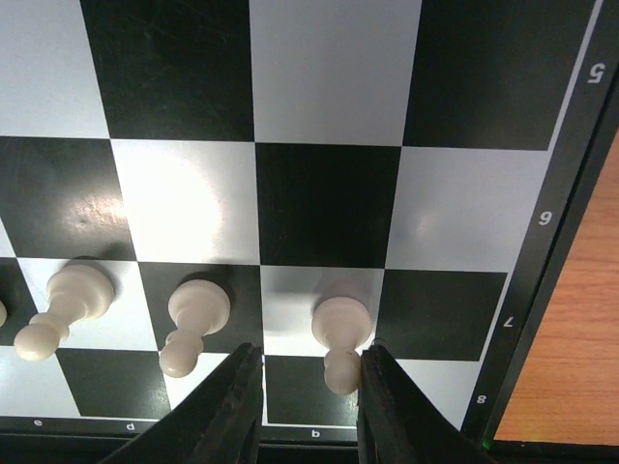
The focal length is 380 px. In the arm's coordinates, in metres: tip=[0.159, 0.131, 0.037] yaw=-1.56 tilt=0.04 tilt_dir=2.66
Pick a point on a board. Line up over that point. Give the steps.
Board: pixel (295, 154)
Spot straight below the gripper: (314, 344)
Offset right in the picture ~ -0.004 m
Offset up in the picture ~ 0.051 m
Picture right, in the arm's axes = (cos(yaw), sin(yaw)) = (cos(-1.56), sin(-1.56)) = (0.011, -1.000)
Picture up, in the arm's axes = (-sin(yaw), cos(yaw)) = (1.000, 0.011)
Move = offset right * picture right + offset up * picture up = -0.004 * (0.011, -1.000) + 0.051 * (1.000, 0.011) = (0.051, 0.005) m
New position = tip + move = (0.159, 0.131) + (0.051, 0.005) = (0.210, 0.136) m
Length of the move = sqrt(0.051**2 + 0.005**2) = 0.051 m
Lined up before moving (within 0.02 m)? 0.051 >= 0.02, so no
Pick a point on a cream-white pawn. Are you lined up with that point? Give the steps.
Cream-white pawn: pixel (80, 294)
Spot straight below the gripper: (314, 344)
Offset right in the picture ~ -0.058 m
Offset up in the picture ~ 0.018 m
Picture right, in the arm's axes = (cos(yaw), sin(yaw)) = (cos(-1.56), sin(-1.56)) = (0.011, -1.000)
Picture up, in the arm's axes = (-sin(yaw), cos(yaw)) = (1.000, 0.011)
Move = offset right * picture right + offset up * picture up = -0.058 * (0.011, -1.000) + 0.018 * (1.000, 0.011) = (0.017, 0.058) m
New position = tip + move = (0.159, 0.131) + (0.017, 0.058) = (0.176, 0.189) m
Length of the move = sqrt(0.017**2 + 0.058**2) = 0.060 m
Lined up (within 0.02 m)? 0.060 >= 0.02, so no
